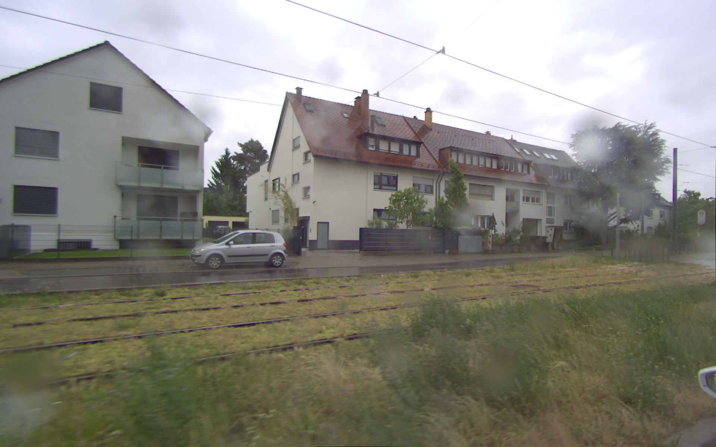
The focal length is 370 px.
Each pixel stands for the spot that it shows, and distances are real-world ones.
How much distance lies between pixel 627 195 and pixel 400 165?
22.9 m

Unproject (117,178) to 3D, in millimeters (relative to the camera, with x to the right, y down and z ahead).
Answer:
(-13170, -2505, 19901)

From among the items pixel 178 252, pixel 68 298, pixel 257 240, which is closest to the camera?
pixel 68 298

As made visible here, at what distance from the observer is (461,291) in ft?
30.5

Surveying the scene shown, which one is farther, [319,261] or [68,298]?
[319,261]

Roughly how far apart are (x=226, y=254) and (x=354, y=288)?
6863 mm

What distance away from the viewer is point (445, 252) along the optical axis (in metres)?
24.2

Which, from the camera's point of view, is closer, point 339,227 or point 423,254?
point 423,254

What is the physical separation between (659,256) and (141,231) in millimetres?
30813

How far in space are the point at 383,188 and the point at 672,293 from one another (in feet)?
73.3

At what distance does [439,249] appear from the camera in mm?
25751

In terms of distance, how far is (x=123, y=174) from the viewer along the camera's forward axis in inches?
788

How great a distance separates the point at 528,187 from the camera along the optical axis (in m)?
38.1

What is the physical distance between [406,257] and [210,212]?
46.4m

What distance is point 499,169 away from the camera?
35.6 metres

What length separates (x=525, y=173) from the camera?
37.7 meters

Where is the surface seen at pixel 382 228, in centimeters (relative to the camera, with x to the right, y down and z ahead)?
(138, 15, 2335)

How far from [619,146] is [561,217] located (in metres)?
9.31

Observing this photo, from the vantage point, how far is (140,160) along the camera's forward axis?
798 inches

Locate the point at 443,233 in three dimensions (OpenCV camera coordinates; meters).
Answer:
(5.76, 0.51, 25.66)

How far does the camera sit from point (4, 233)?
14.3 m

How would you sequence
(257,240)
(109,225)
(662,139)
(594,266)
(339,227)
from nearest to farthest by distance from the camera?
1. (257,240)
2. (594,266)
3. (109,225)
4. (339,227)
5. (662,139)

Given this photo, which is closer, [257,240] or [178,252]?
[257,240]
